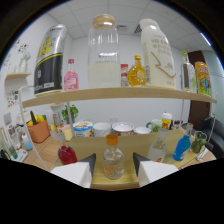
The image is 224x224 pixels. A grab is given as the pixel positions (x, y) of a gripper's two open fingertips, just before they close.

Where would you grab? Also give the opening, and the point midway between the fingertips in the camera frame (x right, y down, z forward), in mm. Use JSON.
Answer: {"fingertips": [[100, 155], [125, 152]], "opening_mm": 40, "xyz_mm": [2, 66, 128]}

